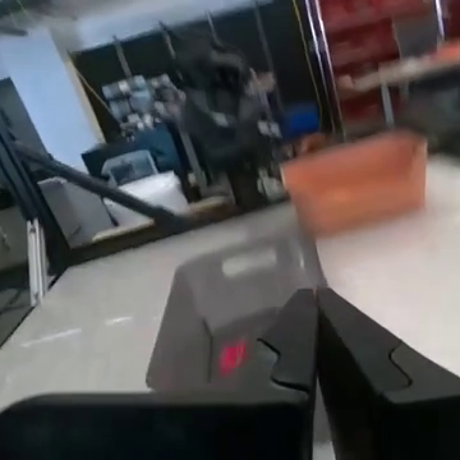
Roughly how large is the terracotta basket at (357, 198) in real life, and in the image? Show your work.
True size ≈ 18.3 cm
Opposite edges: (293, 201), (424, 165)
Size in pixels = sqrt((424 - 293)^2 + (201 - 165)^2) = 136 px
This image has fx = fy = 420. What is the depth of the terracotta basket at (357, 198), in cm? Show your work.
Depth = focal length * true size / size in pixels = 420 * 18.3 / 136 = 56.5 cm
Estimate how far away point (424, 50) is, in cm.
360.8
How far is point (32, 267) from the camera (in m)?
0.67
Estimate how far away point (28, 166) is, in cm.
68.3
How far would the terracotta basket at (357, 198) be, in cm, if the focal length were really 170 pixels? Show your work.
Depth = focal length * true size / size in pixels = 170 * 18.3 / 136 = 22.9 cm
